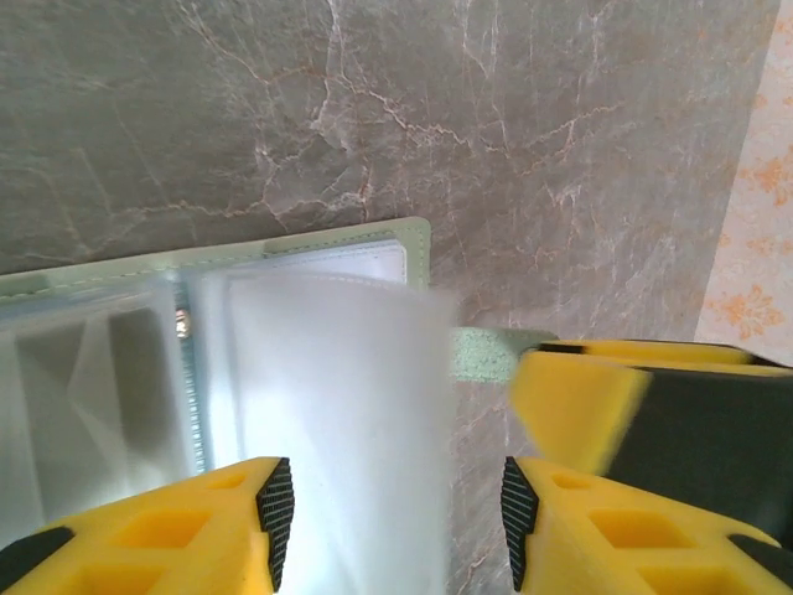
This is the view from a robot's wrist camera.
- TCP lateral offset to the blurred white leaf at pixel [336, 423]: 0.018 m left
- end effector to the blurred white leaf at pixel [336, 423] axial: 0.047 m
